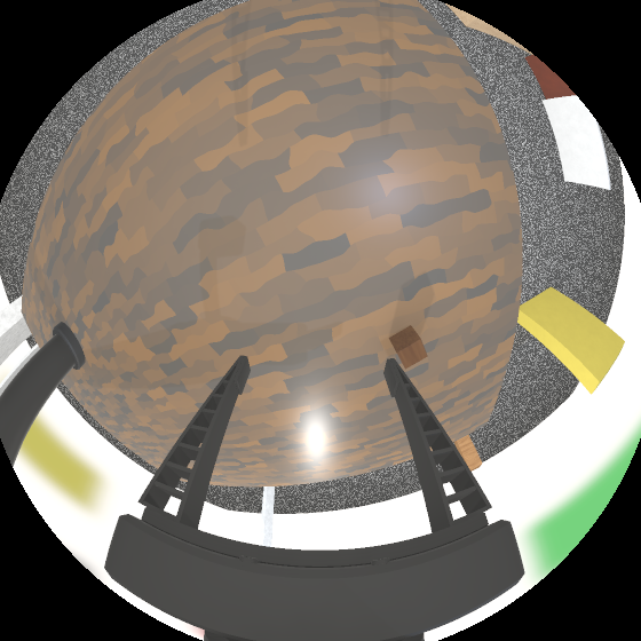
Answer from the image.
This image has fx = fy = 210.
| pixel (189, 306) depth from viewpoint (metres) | 0.168 |
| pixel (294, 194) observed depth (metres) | 0.130 |
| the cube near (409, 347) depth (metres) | 0.169 |
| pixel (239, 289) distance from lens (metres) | 0.163 |
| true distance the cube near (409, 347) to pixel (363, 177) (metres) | 0.139 |
